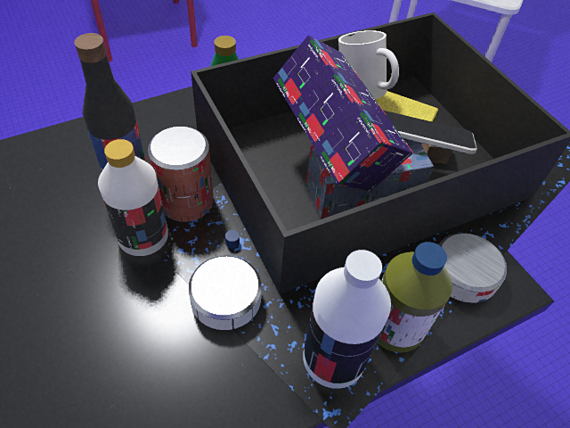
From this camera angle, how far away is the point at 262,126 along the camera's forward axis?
0.807 metres

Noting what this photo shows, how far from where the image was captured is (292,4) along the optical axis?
101.10 inches

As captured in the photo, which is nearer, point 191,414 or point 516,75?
point 191,414

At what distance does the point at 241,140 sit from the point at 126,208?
26.1 cm

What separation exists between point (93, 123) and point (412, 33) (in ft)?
1.687

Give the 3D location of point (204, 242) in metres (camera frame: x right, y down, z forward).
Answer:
(-0.106, 0.038, 0.669)

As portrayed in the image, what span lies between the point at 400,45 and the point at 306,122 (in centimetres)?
29.0

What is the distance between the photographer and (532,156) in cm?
64.8

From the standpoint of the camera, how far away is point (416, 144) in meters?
0.689

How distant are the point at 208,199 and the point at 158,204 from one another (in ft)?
0.288

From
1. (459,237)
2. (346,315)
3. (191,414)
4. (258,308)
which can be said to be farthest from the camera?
(459,237)

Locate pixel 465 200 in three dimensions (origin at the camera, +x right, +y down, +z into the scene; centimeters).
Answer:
(22.7, -1.7, 65.9)

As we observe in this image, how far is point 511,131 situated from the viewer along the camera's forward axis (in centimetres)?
73.9

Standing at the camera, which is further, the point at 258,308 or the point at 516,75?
the point at 516,75

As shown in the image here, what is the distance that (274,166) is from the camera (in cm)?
75.6

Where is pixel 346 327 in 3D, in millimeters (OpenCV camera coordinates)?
(54, 100, 453)

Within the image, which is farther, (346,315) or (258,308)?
(258,308)

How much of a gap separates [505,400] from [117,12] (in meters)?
2.284

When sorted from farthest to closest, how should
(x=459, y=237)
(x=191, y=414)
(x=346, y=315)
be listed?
1. (x=459, y=237)
2. (x=191, y=414)
3. (x=346, y=315)

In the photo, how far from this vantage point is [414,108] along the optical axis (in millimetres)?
808

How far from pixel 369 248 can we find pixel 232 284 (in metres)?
0.177

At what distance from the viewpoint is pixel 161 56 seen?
2259 millimetres

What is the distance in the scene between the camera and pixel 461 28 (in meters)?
2.504
